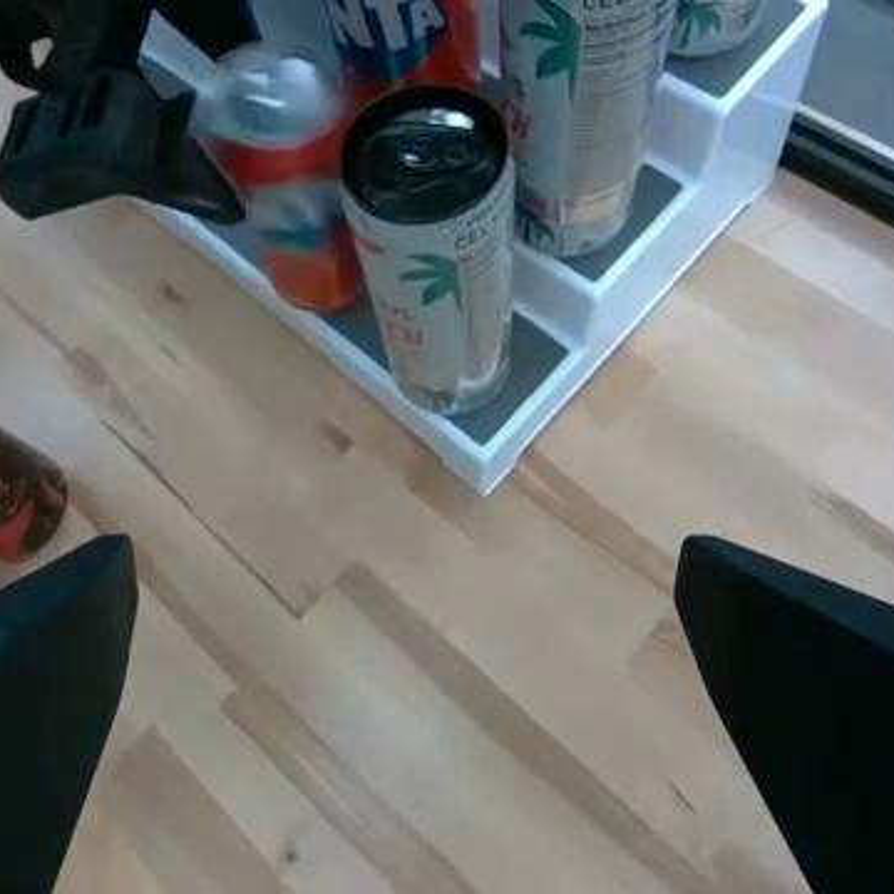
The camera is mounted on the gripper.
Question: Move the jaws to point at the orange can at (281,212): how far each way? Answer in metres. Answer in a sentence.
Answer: Move 0.041 meters to the left and 0.027 meters up to align with the orange can at (281,212).

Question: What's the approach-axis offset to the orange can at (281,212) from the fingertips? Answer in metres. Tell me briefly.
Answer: Around 0.256 meters forward.

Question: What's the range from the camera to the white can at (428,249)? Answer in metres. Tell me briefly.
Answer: Depth: 0.258 meters.

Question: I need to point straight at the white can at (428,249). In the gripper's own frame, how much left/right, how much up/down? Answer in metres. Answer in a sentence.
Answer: The gripper should go 0.013 meters to the right and 0.022 meters up.

